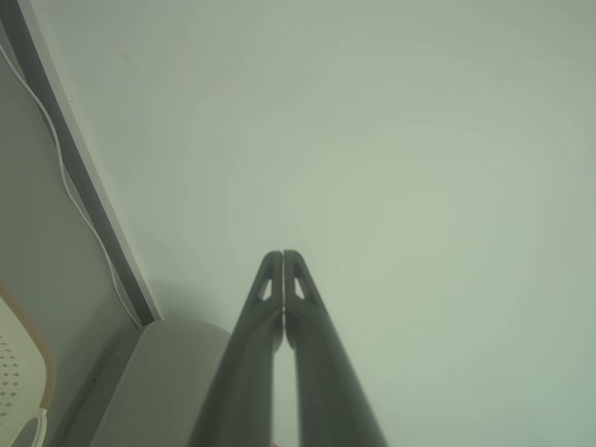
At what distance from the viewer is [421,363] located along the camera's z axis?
940 mm

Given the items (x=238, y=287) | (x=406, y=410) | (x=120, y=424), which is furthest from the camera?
(x=406, y=410)

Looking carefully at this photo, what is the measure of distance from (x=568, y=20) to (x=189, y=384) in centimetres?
93.7

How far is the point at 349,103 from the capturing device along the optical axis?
57.5 centimetres

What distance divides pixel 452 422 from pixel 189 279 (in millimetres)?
1112

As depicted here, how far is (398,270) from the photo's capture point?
2.510ft

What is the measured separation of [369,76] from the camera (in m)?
0.55

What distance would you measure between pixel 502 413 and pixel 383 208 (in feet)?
3.23

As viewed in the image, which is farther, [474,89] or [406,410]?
[406,410]

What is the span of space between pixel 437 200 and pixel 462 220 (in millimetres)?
81

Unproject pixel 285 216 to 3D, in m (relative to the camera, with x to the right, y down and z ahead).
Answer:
(-0.026, -0.015, 0.702)

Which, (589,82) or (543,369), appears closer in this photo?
(589,82)

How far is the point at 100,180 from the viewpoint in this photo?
658 millimetres

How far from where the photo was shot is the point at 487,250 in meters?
0.72

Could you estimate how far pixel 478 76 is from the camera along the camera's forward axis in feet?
1.77

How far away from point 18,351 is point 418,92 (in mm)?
740

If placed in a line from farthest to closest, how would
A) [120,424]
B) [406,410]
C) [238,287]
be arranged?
[406,410] > [238,287] > [120,424]

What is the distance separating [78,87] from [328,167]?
0.51m

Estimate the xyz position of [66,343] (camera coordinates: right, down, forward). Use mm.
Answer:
(-481, 248, 589)

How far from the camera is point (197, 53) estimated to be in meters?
0.54

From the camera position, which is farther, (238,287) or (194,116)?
(238,287)

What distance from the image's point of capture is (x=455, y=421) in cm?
110.4

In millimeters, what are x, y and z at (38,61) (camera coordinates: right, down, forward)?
(-478, -301, 533)
